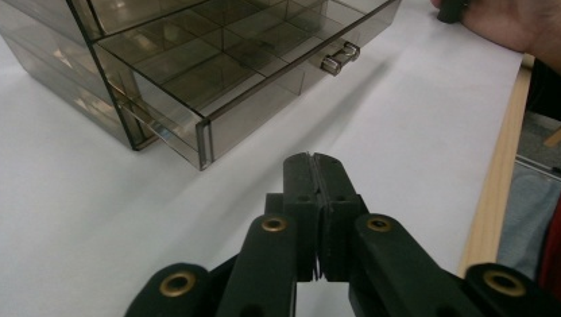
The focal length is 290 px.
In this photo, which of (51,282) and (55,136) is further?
(55,136)

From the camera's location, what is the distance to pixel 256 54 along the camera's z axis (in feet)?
0.787

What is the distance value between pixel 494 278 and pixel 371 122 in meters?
0.178

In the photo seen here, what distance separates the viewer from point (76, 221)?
0.151 meters

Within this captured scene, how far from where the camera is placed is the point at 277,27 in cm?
24.8

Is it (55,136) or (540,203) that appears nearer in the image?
(55,136)

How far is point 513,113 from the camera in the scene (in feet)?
0.908

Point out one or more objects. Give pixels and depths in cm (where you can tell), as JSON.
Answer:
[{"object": "drawer", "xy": [219, 99]}, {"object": "small metal handle", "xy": [340, 55], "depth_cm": 19.1}]

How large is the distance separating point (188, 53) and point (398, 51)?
0.219 metres

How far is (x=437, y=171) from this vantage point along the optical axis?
197 mm

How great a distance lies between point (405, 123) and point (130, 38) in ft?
0.634

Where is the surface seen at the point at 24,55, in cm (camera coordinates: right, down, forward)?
(-17.5, -7.0, 20.1)

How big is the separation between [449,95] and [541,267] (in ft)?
0.566

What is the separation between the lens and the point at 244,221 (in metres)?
0.160

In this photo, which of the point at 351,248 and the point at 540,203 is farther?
the point at 540,203

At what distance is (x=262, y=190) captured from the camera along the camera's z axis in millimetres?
174

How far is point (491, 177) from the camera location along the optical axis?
21.7 cm

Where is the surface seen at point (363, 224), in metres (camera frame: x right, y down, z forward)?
(0.020, 0.016, 0.071)
